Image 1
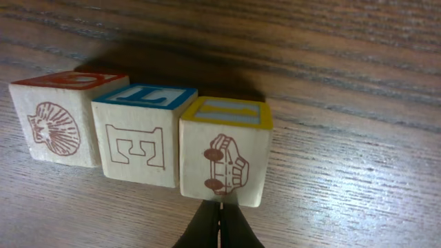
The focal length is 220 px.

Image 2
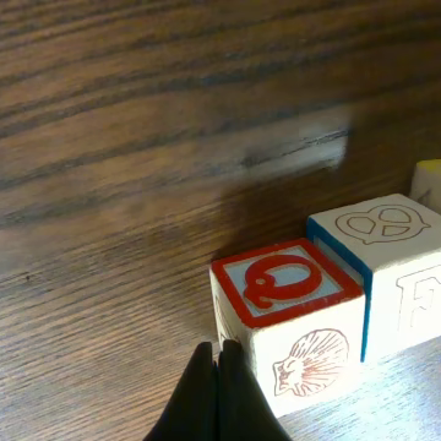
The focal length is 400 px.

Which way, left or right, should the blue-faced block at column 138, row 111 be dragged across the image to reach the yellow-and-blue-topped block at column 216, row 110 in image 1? right
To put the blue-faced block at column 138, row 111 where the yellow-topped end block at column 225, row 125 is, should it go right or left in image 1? right
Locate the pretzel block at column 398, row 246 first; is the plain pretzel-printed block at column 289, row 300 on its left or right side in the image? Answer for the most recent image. left
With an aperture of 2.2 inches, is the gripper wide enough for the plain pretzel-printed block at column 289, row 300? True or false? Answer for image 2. true
